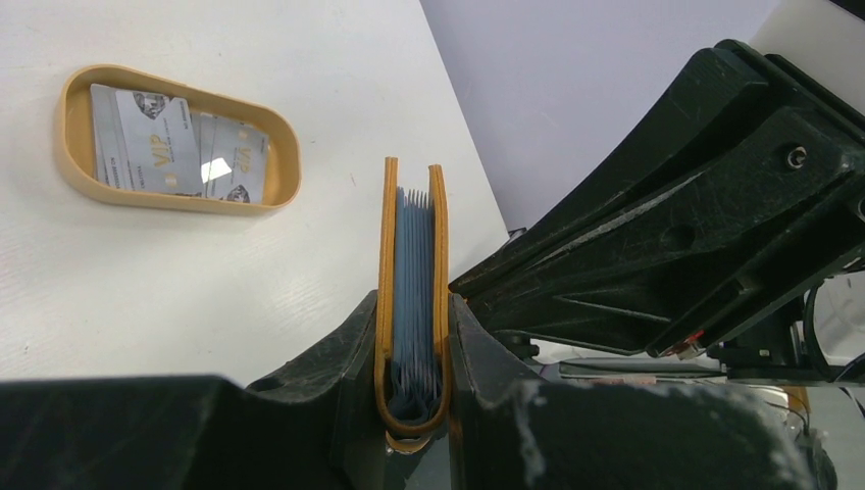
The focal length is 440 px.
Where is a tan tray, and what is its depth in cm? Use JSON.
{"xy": [77, 155], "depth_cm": 33.0}
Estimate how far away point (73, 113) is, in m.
0.331
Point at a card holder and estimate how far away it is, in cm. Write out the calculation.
Pixel: (412, 366)
Opposite edges: (377, 304), (446, 304)
Apparent span = 446 - 377 = 69 px
Real span ≈ 1.8 cm
Distance from the camera = focal length · real span / apparent span = 440 · 1.8 / 69 = 11.5 cm
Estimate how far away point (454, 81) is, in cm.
79.8
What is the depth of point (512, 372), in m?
0.080
